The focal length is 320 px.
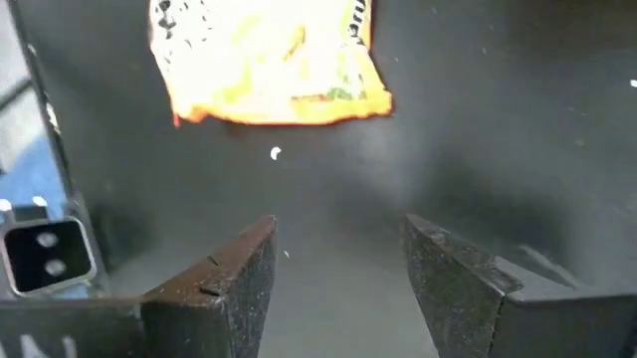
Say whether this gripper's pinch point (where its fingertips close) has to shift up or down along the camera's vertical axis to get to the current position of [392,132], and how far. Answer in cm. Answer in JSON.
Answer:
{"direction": "up", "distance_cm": 4.0}

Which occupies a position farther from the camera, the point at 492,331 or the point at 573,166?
the point at 573,166

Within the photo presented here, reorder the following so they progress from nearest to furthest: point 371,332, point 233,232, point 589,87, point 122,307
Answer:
point 122,307 → point 589,87 → point 371,332 → point 233,232

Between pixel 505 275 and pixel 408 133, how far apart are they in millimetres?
94

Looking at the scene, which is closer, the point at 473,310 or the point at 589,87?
the point at 473,310

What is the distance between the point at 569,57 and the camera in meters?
0.130

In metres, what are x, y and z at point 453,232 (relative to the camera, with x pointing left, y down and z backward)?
(-0.061, 0.024, -0.144)

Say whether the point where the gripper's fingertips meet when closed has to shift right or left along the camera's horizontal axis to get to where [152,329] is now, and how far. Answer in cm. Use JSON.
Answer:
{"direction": "left", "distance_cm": 2.9}

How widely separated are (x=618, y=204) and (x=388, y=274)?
0.094 metres

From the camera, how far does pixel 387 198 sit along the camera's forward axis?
0.154 metres

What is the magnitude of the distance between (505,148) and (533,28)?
0.051 metres

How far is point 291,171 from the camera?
17.3 centimetres

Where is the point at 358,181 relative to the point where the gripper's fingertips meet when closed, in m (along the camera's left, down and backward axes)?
(-0.010, -0.017, -0.050)

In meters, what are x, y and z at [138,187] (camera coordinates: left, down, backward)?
(0.116, 0.006, -0.212)

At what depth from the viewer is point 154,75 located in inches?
8.23

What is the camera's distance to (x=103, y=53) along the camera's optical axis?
0.747 feet

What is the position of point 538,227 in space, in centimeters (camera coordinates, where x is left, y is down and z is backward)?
(-9.2, 2.0, -13.3)

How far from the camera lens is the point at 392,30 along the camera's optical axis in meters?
0.155

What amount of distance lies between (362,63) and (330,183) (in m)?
0.060

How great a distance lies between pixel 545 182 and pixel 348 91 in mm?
92

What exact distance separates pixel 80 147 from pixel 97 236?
0.066 metres

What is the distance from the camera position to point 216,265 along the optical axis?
2.77 inches

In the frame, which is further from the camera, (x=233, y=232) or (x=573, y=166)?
(x=233, y=232)

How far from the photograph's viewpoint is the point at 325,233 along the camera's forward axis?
0.165 m

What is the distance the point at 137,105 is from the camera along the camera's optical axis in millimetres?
214

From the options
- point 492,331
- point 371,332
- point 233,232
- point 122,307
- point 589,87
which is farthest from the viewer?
point 233,232

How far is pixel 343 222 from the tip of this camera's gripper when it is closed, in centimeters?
5.3
